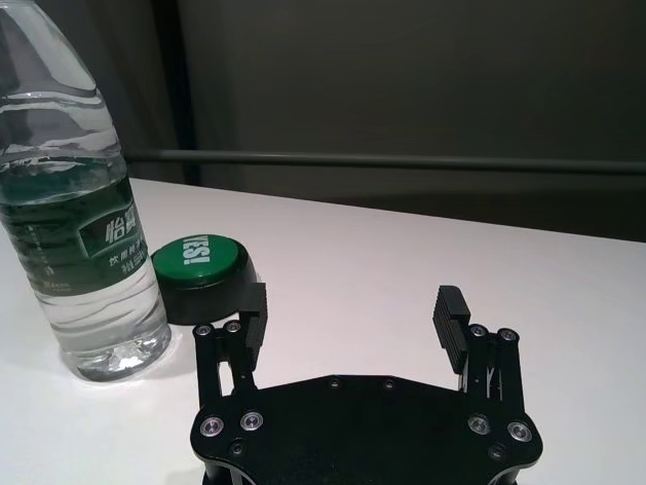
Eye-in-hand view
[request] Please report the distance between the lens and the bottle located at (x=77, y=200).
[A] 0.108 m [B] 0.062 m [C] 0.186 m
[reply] [C] 0.186 m
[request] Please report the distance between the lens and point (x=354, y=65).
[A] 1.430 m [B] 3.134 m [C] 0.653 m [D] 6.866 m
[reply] [C] 0.653 m
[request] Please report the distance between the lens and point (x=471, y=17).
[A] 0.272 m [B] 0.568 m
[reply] [B] 0.568 m
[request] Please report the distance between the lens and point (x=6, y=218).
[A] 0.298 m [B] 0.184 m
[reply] [B] 0.184 m
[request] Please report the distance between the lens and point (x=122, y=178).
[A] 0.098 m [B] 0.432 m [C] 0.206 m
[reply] [C] 0.206 m
